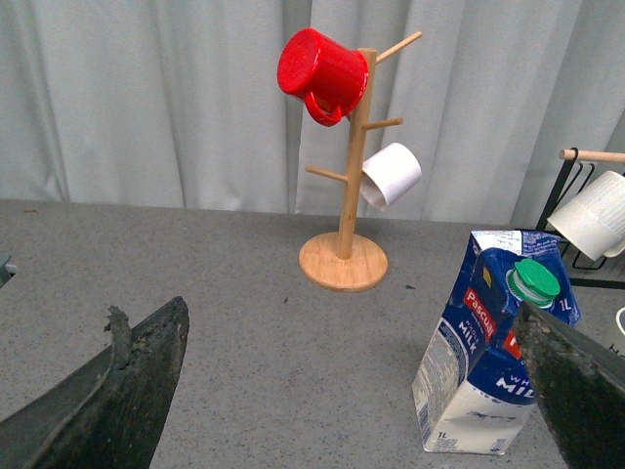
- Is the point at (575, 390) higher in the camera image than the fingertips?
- no
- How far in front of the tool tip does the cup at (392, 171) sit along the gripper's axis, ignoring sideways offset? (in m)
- 0.393 meters
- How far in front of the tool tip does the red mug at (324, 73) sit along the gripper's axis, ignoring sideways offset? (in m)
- 0.321 meters
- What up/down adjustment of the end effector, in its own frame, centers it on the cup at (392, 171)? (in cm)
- down: 10.5 centimeters
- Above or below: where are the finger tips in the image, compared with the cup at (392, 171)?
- below
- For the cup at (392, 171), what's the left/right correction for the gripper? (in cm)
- right: 9.2 centimeters
